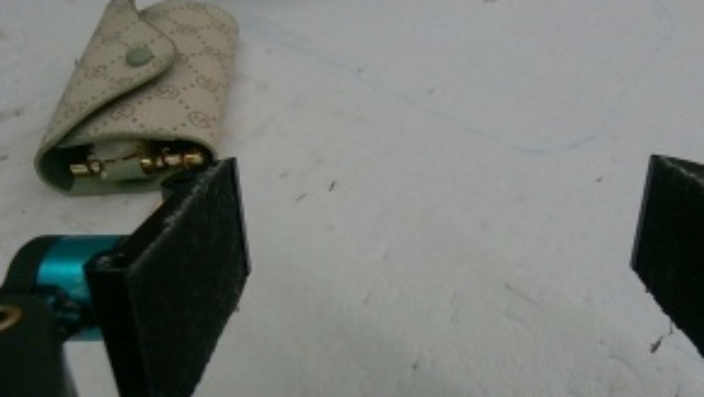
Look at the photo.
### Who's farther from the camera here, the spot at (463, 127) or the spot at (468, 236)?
the spot at (463, 127)

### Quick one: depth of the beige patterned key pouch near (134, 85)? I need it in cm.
~20.4 centimetres

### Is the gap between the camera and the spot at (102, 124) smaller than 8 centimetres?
no

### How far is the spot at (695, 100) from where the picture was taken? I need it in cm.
~23.7 centimetres

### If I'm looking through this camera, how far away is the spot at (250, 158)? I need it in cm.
~21.9 centimetres

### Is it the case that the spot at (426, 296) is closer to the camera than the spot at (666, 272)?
no

